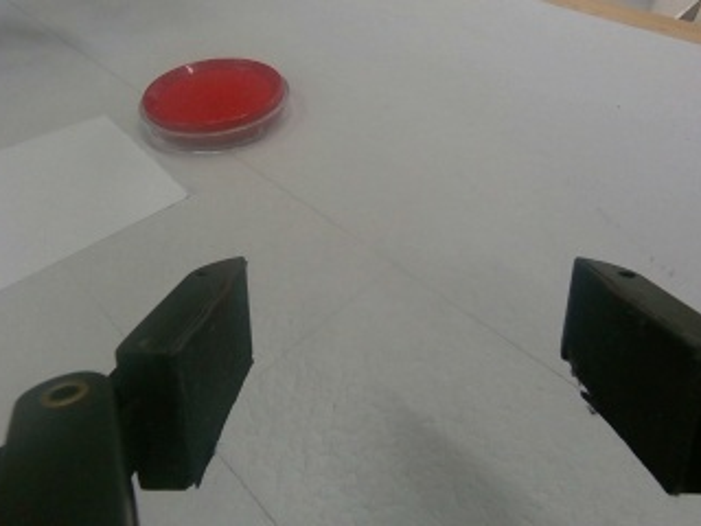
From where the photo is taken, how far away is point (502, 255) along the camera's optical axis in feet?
0.620

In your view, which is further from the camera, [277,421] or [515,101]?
[515,101]

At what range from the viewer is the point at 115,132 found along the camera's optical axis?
0.261 m

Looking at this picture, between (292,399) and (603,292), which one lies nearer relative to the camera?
(603,292)

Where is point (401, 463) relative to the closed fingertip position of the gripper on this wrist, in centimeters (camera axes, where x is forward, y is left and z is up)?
(2.3, -0.2, -4.9)

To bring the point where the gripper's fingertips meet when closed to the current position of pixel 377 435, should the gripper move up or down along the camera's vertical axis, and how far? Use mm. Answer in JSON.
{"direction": "down", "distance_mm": 43}

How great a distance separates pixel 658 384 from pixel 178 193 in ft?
0.670

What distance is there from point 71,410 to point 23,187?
21.4 centimetres

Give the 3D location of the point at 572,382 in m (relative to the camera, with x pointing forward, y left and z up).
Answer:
(0.149, -0.071, -0.038)

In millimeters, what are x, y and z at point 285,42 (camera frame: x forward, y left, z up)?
(335, 45, 155)

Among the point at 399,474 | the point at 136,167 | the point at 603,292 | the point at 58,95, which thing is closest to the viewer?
the point at 603,292

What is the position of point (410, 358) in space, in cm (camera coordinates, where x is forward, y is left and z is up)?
(15.9, -2.0, -3.2)

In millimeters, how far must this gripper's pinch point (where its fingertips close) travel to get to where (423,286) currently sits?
70

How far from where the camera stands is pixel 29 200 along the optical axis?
0.735 feet

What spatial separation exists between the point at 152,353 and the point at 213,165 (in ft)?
0.609

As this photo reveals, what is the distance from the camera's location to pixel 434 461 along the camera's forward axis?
0.135 m

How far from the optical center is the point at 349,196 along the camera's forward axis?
8.59 inches

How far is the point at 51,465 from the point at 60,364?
0.127 meters

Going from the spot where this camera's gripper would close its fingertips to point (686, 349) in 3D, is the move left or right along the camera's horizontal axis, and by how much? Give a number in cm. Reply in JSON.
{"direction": "right", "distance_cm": 3.6}

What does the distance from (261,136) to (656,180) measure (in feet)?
0.641

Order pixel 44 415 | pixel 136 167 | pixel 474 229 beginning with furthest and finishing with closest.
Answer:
pixel 136 167 > pixel 474 229 > pixel 44 415

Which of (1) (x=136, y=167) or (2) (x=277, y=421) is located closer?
(2) (x=277, y=421)

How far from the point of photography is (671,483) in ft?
0.234

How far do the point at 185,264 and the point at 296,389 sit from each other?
7.5 cm

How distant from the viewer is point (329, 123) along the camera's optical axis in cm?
26.1

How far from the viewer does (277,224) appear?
207 millimetres

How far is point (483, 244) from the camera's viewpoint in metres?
0.194
